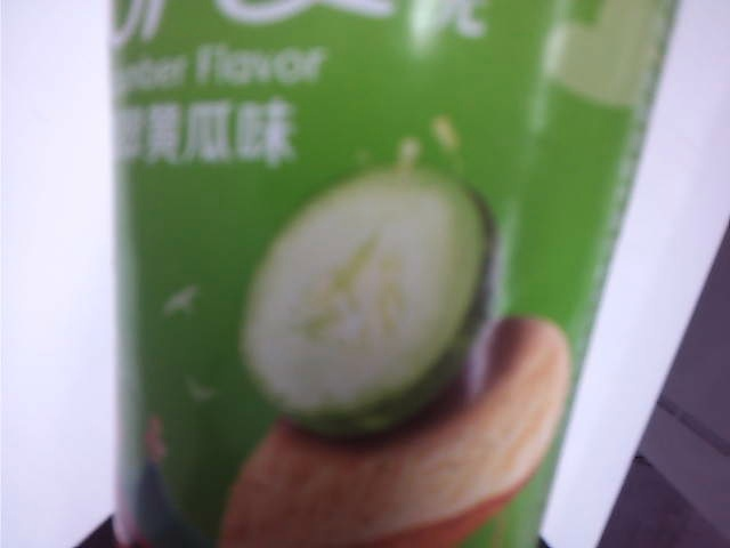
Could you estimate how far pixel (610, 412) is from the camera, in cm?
It's about 25.0 centimeters away.

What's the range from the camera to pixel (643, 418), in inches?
About 9.9 inches from the camera.

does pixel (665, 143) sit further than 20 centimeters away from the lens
yes

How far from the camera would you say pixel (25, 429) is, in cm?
Somewhere near 22.0 centimeters.

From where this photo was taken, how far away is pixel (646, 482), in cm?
Close to 95.5 centimeters.

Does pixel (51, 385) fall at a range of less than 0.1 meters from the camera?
no

